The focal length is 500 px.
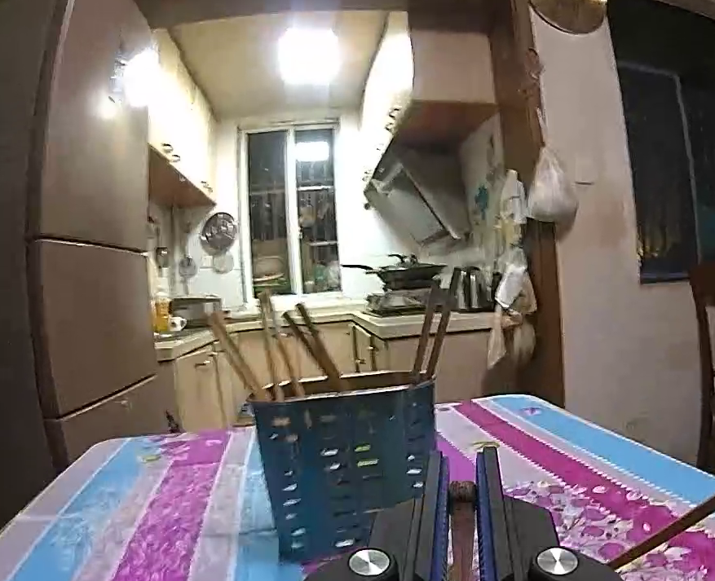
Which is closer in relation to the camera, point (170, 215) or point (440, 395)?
point (440, 395)

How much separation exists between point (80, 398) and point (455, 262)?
85.67 inches

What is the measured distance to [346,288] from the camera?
386.5 centimetres

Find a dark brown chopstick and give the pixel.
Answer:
(462, 509)

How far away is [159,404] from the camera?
1.355 meters

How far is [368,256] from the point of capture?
379.4cm

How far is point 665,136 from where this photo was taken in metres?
1.765

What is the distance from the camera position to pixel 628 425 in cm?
164.4

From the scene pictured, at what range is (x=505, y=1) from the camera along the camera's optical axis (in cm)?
169.0

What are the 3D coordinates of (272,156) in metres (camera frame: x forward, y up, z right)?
(3.836, 1.045, -0.691)

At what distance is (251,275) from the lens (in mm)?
3816

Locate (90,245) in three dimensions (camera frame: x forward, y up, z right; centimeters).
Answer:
(104.9, 11.3, -62.6)

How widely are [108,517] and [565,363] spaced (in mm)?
1517

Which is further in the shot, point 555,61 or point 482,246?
point 482,246

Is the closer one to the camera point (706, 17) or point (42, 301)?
point (42, 301)

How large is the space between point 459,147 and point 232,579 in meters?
2.465

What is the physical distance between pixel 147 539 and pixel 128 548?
2.3 cm

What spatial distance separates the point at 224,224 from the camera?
12.020 ft
